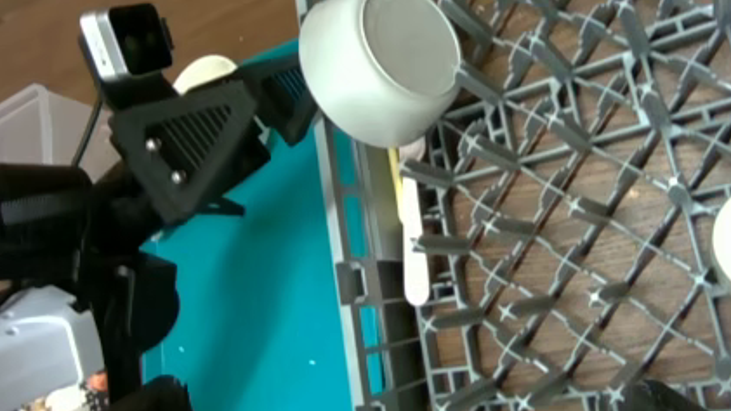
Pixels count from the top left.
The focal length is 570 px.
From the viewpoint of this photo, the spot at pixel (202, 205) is twelve inches away.
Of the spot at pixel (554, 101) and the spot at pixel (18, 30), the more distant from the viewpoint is the spot at pixel (18, 30).
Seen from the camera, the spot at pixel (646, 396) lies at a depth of three inches.
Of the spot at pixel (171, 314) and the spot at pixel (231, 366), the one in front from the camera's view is the spot at pixel (171, 314).
